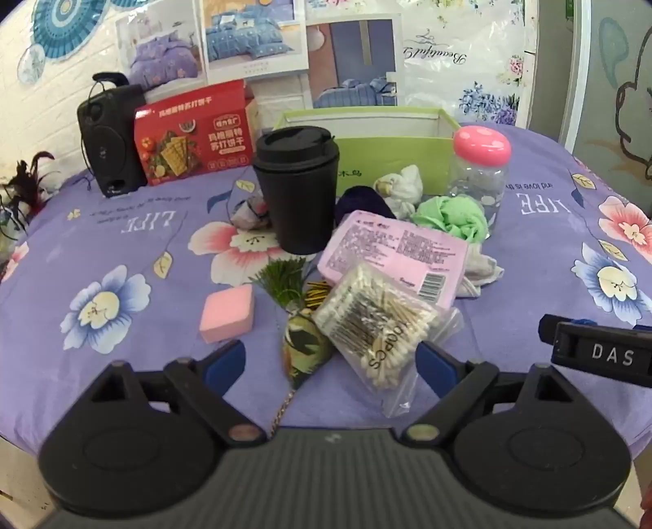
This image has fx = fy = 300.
Question: Work out how far the spot at pixel [396, 196] is from the camera's viewpoint.
[a] 20 inches [b] 14 inches
Answer: [b]

Question: i need the depth for the spot at pixel [536, 134]
[a] 21 inches [b] 10 inches
Answer: [a]

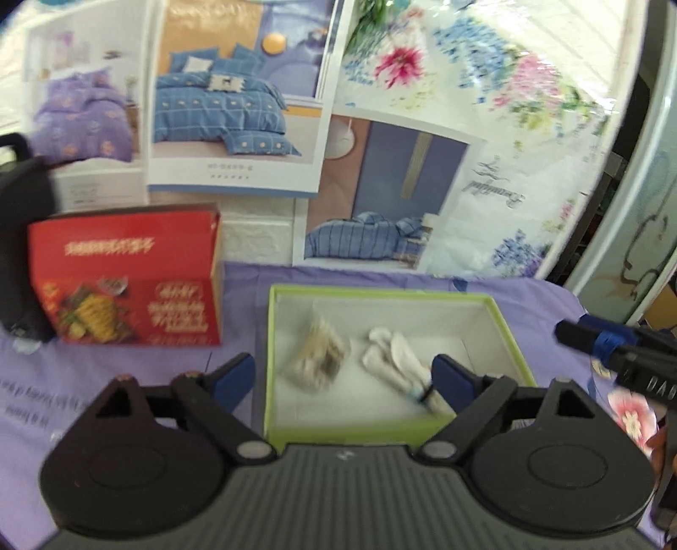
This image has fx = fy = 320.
Question: Work out how far the spot at pixel [399, 379] is from the camera's viewpoint.
[a] 28 inches [b] 19 inches [c] 13 inches [d] 9 inches
Answer: [c]

Question: i need the depth for the spot at pixel [364, 360]
[a] 10 inches [b] 7 inches [c] 5 inches [d] 14 inches
Answer: [d]

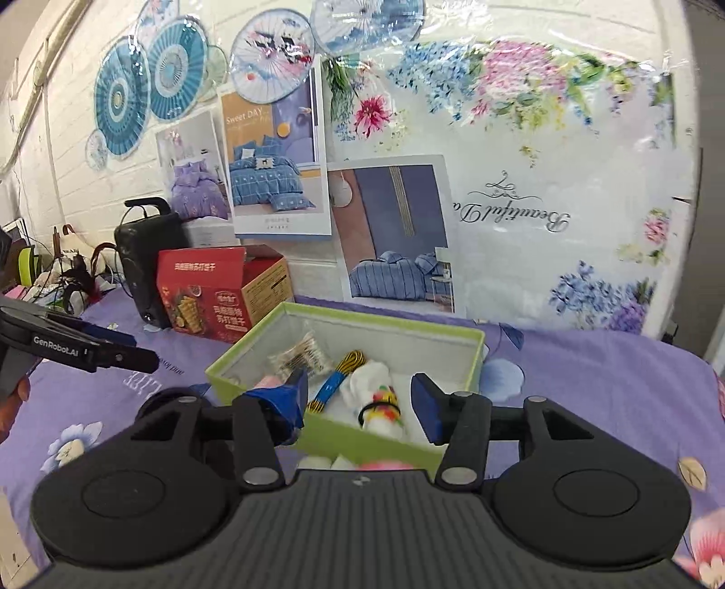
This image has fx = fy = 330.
Question: Work out how far the spot at pixel [542, 154] is from the camera's viewpoint.
[a] 13 inches [b] 4 inches [c] 8 inches
Answer: [a]

Question: i need the depth for the spot at pixel [411, 13]
[a] 13 inches [b] 134 inches [c] 61 inches [d] 28 inches
Answer: [a]

